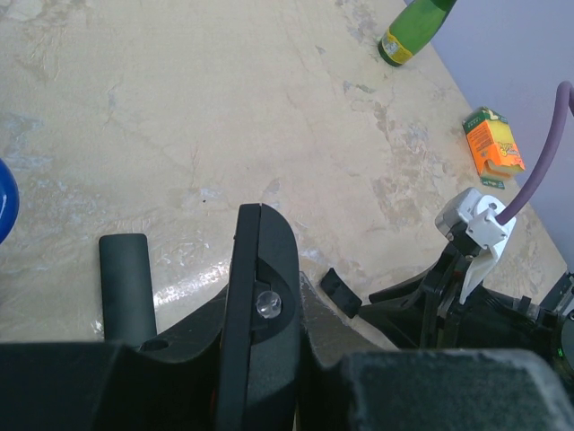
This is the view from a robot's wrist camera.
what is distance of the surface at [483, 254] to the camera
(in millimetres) 245 mm.
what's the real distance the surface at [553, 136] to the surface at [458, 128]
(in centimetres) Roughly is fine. 48 cm.
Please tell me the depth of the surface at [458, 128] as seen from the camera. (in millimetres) 664 mm.
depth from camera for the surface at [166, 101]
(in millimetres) 379 mm.
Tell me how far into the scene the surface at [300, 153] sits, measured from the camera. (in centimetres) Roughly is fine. 44 cm.
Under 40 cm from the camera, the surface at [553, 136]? Yes.
